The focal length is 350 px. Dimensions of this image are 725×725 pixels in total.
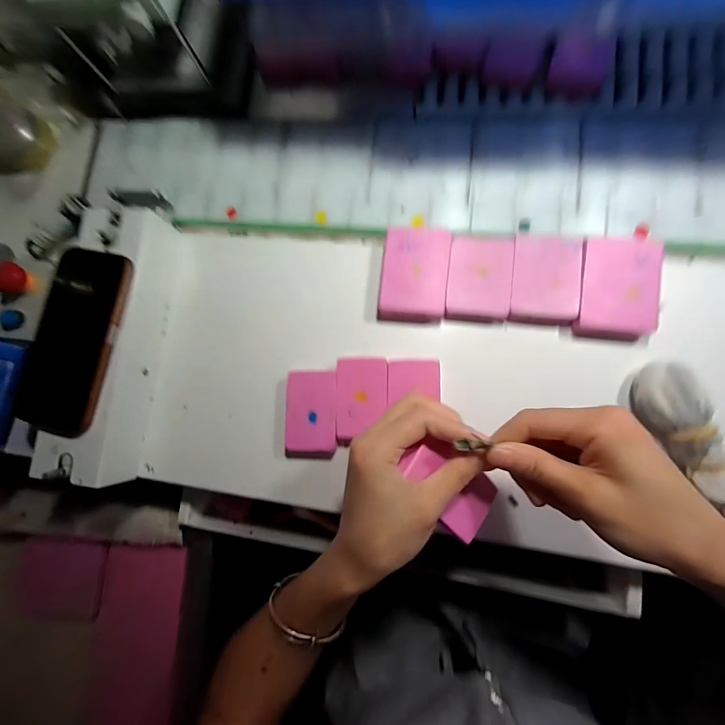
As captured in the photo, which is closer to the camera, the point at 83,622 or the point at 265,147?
the point at 265,147

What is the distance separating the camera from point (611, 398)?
0.962 feet

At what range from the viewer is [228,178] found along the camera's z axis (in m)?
0.36

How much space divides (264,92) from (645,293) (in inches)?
16.62

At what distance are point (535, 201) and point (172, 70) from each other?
39.5cm

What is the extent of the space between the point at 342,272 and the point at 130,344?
0.21m

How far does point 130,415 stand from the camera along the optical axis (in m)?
0.33

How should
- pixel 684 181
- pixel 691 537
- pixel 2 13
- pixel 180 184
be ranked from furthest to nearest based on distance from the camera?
pixel 2 13, pixel 180 184, pixel 684 181, pixel 691 537

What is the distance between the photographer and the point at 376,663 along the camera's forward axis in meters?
0.35

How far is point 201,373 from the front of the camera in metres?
0.35

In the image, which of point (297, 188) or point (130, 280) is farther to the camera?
point (297, 188)

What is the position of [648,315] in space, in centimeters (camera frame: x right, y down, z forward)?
(23.0, -3.8, 27.8)

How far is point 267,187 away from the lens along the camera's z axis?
0.36 meters

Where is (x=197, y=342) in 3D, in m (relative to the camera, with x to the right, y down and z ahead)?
(-0.170, -0.021, 0.355)

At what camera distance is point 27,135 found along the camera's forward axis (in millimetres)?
400

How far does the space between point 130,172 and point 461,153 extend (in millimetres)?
349

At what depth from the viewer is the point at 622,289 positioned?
0.28 m

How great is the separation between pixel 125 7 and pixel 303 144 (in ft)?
0.54

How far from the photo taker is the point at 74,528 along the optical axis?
404 mm

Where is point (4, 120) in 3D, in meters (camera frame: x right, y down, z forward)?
(-0.403, -0.272, 0.389)

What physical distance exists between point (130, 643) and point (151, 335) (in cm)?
41.6

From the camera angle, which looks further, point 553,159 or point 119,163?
point 119,163

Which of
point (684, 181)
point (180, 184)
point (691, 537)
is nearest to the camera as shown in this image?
point (691, 537)
